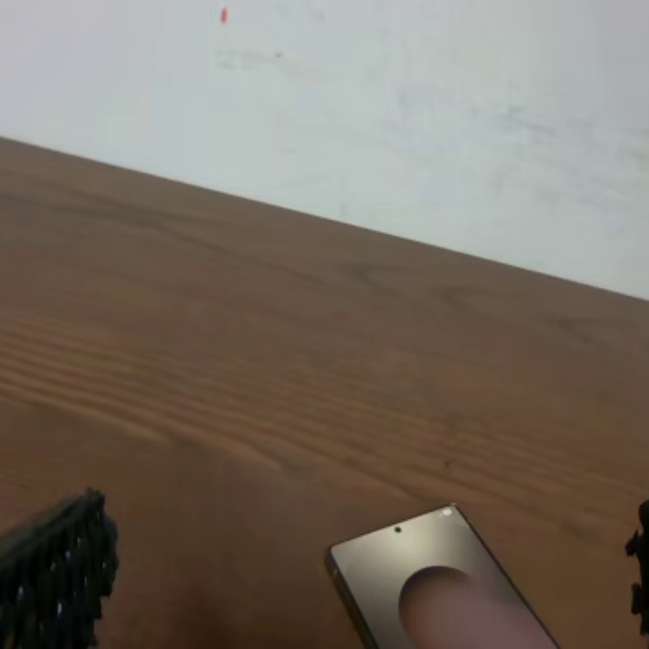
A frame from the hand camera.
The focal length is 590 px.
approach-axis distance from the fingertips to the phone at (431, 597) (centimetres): 11.1
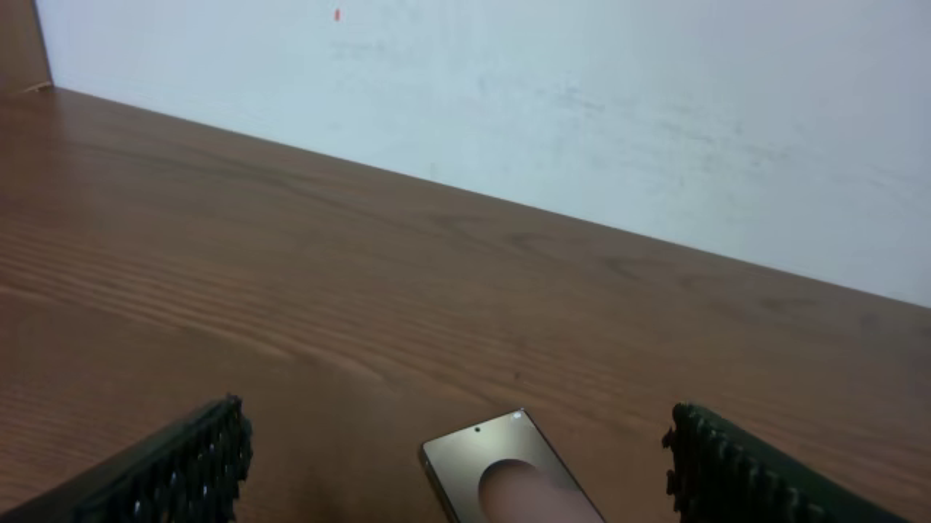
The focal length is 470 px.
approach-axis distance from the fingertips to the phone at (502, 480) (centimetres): 11.3
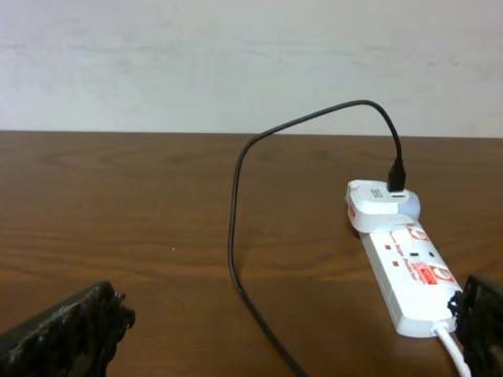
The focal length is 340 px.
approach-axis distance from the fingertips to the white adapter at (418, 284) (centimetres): 15.5
